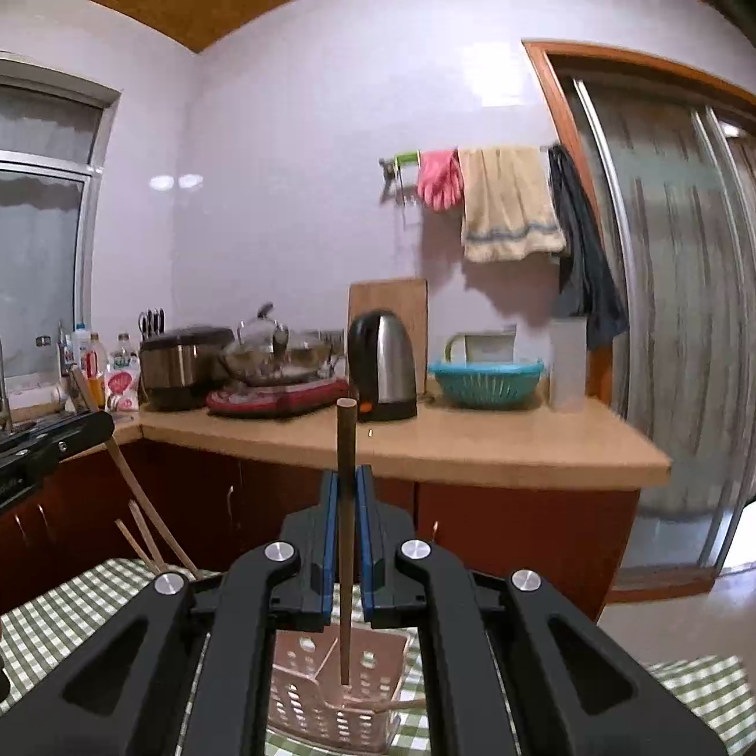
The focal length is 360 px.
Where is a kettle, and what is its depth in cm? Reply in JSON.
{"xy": [379, 353], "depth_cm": 71.1}
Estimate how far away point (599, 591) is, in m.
0.427
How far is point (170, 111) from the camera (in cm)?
132.2
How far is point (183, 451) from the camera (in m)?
0.781
